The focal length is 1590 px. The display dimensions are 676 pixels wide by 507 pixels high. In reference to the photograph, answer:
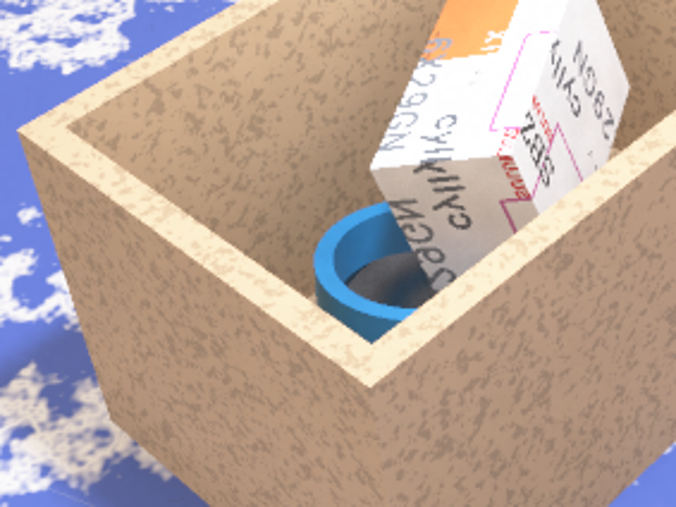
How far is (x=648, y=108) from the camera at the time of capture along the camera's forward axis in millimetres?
790

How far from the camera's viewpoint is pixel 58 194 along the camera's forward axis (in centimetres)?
63.1

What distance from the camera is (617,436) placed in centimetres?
64.7

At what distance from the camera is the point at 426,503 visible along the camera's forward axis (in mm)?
565

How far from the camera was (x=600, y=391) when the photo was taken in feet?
2.029

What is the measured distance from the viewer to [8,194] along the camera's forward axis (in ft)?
2.848

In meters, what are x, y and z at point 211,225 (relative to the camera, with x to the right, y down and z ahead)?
(-0.055, -0.012, 0.708)

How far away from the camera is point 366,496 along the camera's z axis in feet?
1.833

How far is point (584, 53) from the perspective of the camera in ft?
2.239

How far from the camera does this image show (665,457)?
26.93 inches
